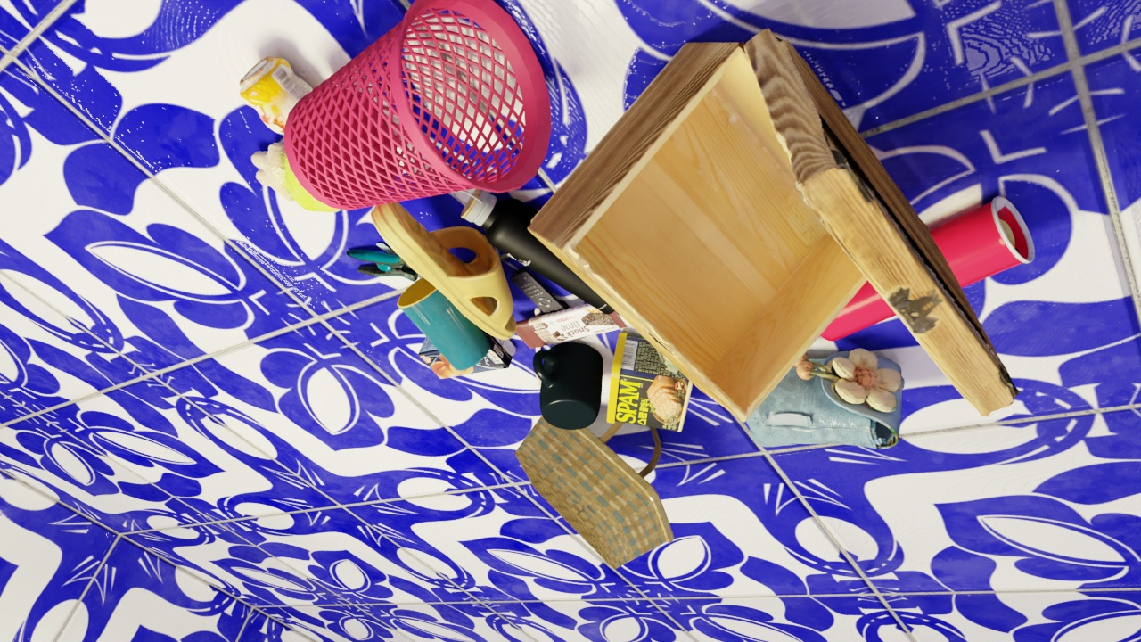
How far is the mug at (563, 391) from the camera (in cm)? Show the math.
Opposite edges: (567, 341), (567, 429)
Physical size across the view ~ 12.0 cm
Apparent size = 429 - 341 = 88 px
Focal length ~ 820 px
Distance from the camera = focal length * physical size / apparent size = 820 * 12.0 / 88 = 111.8 cm
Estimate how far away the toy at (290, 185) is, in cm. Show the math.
Opposite edges: (270, 144), (329, 213)
Physical size across the view ~ 10.8 cm
Apparent size = sqrt((329 - 270)**2 + (213 - 144)**2) = 91 px
Distance from the camera = focal length * physical size / apparent size = 820 * 10.8 / 91 = 97.3 cm
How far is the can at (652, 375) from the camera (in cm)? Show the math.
Opposite edges: (633, 330), (620, 422)
Physical size across the view ~ 12.7 cm
Apparent size = sqrt((633 - 620)**2 + (422 - 330)**2) = 93 px
Distance from the camera = focal length * physical size / apparent size = 820 * 12.7 / 93 = 112.0 cm
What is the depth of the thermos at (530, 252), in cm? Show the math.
Opposite edges: (473, 191), (612, 313)
Physical size across the view ~ 21.6 cm
Apparent size = sqrt((612 - 473)**2 + (313 - 191)**2) = 185 px
Distance from the camera = focal length * physical size / apparent size = 820 * 21.6 / 185 = 95.7 cm
